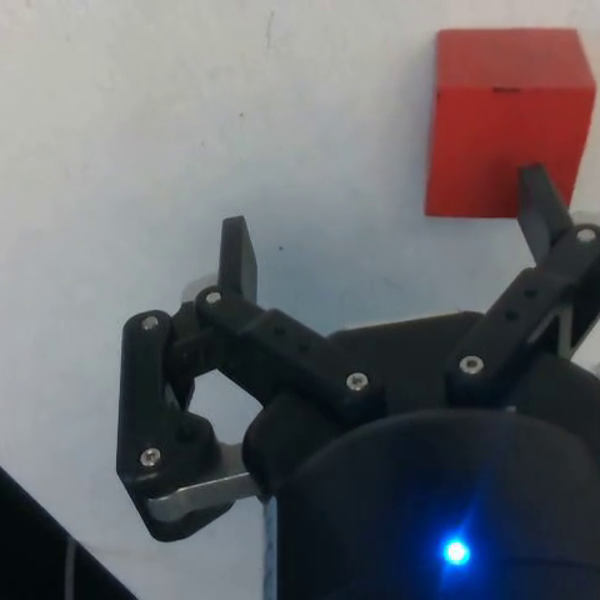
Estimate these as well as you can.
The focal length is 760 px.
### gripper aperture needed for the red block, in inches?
1.9 inches

